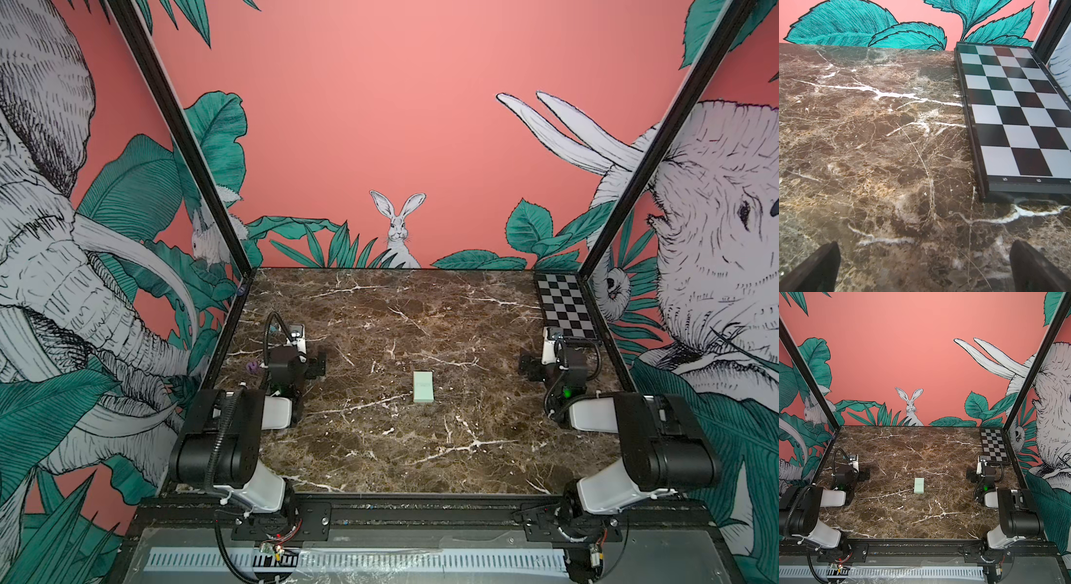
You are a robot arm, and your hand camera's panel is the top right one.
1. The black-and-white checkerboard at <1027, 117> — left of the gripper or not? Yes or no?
No
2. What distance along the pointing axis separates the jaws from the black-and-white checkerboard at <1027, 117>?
Around 13.5 cm to go.
